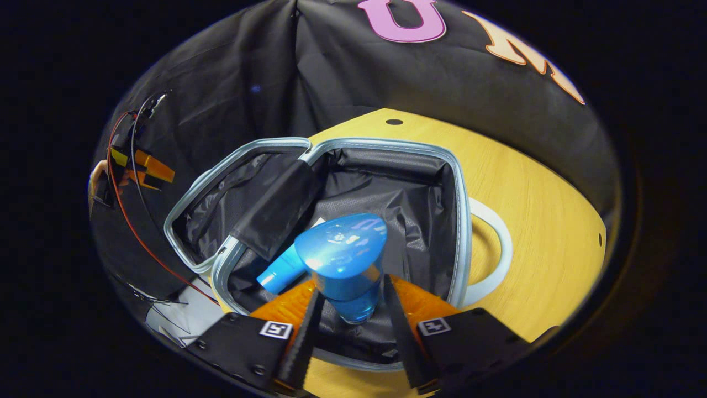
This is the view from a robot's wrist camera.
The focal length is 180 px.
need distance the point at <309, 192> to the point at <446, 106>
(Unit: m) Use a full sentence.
Measured in 3D, the distance from the point at <309, 192> to the point at <446, 106> is 0.520 m.
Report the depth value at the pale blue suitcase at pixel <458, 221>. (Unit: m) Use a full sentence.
The photo places the pale blue suitcase at pixel <458, 221> at a depth of 0.150 m.
